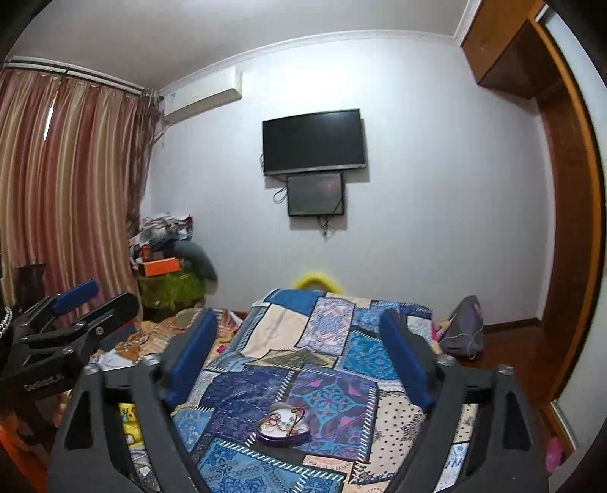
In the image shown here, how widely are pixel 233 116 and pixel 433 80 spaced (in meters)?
1.716

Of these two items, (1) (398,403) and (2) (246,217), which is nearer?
(1) (398,403)

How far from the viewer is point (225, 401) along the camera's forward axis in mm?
436

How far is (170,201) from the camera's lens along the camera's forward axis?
6.700ft

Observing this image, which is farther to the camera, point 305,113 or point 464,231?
point 305,113

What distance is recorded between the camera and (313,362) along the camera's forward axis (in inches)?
23.68

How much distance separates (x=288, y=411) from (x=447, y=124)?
191.6 cm

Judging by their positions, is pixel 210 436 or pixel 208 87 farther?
pixel 208 87

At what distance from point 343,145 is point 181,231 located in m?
1.449

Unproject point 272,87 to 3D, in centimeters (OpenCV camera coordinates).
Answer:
(-19.4, -136.1, 160.4)

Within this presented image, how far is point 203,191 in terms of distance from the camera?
1.920 metres

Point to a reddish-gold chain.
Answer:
(293, 432)

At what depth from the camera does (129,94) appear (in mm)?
1567

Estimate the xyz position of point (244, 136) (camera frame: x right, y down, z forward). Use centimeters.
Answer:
(-42.4, -94.8, 174.1)

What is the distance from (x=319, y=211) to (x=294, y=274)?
0.525m

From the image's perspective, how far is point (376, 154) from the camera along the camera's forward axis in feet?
4.875

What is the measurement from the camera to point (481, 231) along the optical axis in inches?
52.49

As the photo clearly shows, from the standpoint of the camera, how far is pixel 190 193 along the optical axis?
196.3 cm
